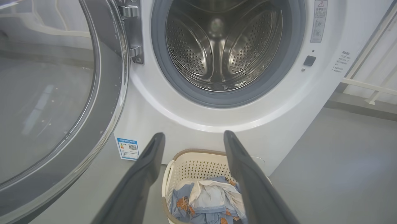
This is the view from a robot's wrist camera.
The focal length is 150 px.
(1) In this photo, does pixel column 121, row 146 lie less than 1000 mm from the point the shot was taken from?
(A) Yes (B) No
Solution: (A) Yes
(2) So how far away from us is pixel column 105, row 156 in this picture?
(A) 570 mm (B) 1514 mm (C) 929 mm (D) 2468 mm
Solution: (A) 570 mm
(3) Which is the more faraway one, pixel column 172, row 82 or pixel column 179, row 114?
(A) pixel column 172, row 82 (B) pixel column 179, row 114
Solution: (B) pixel column 179, row 114
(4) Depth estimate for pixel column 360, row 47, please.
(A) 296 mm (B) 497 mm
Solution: (A) 296 mm
